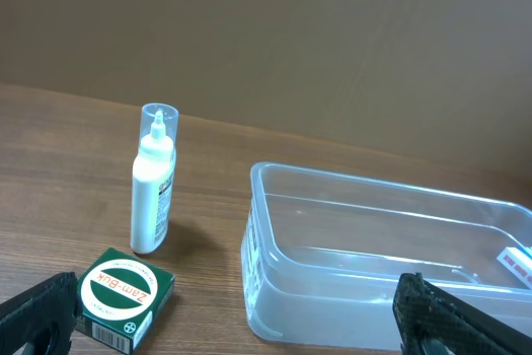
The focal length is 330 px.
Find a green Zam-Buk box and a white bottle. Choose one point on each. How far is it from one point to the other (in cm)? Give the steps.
Green Zam-Buk box: pixel (124, 285), depth ~ 25.2 cm
White bottle: pixel (153, 166), depth ~ 26.6 cm
Difference across the image ~ 9.4 cm
Depth difference = 26.6 - 25.2 = 1.4 cm
Total distance = sqrt(difference across the image**2 + depth difference**2) = sqrt(9.4**2 + 1.4**2) = 9.5 cm
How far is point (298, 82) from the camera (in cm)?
58.8
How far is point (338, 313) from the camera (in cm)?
24.1
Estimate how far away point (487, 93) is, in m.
0.615
